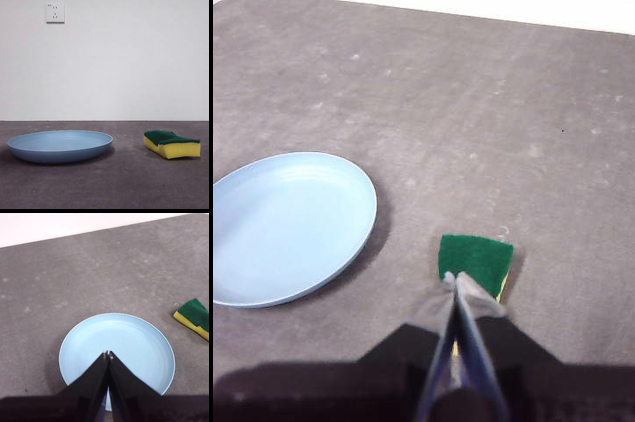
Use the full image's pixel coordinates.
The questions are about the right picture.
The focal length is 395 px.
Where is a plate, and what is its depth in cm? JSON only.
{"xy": [275, 227], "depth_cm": 41.8}
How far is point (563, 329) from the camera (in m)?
0.334
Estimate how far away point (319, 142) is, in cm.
51.5
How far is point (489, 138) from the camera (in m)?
0.503
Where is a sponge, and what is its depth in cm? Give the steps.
Pixel: (475, 259)
Edges: (438, 253), (508, 273)
Size in pixels = √((508 - 438)² + (273 - 253)²) = 73 px
Physical size ≈ 6.4 cm
Distance from the camera = focal length × physical size / size in pixels = 395 × 6.4 / 73 = 34.6 cm
